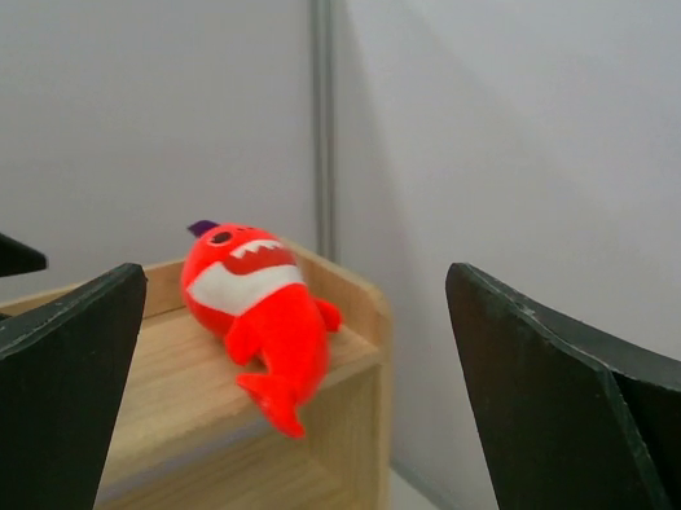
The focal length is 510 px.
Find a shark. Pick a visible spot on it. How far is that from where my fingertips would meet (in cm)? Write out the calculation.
Where the fingertips would meet: pixel (295, 272), depth ≈ 14.9 cm
Shark: pixel (258, 308), depth ≈ 42.3 cm
Ahead = object depth - fingertip depth = 42.3 - 14.9 = 27.4 cm
Right of the fingertips ≈ -3.8 cm
Down from the fingertips ≈ 6.7 cm
Total distance = sqrt(ahead^2 + right^2 + down^2) = sqrt(27.4^2 + (-3.8)^2 + 6.7^2) = 28.5 cm
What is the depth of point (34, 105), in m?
0.624
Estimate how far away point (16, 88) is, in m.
0.609
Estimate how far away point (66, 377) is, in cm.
9.9
